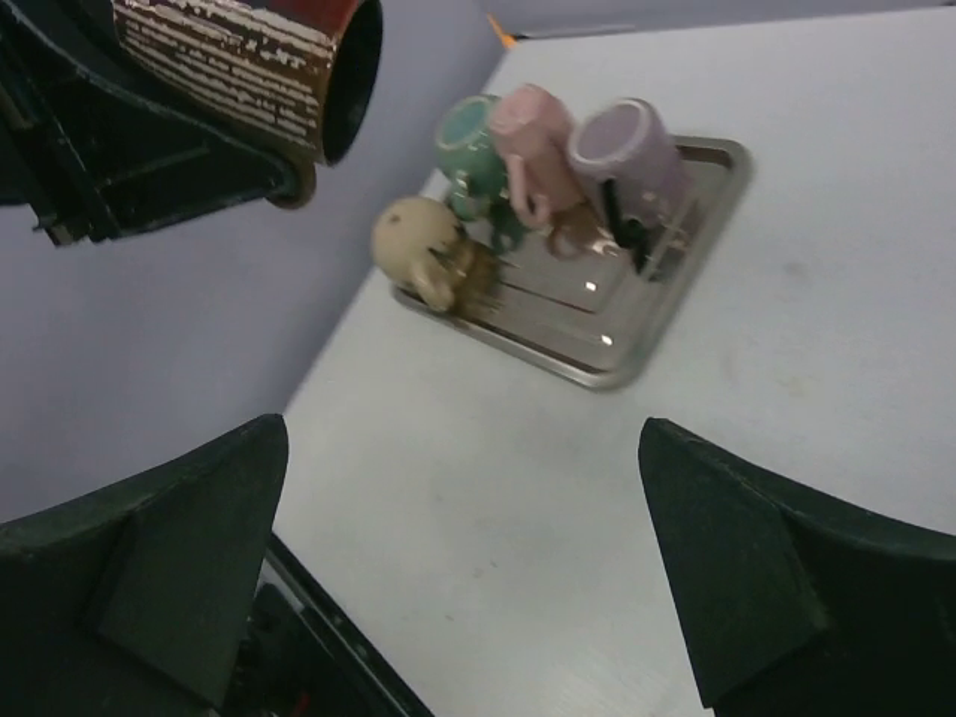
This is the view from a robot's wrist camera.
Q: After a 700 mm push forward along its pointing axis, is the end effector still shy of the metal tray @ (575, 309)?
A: No.
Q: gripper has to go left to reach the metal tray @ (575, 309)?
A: No.
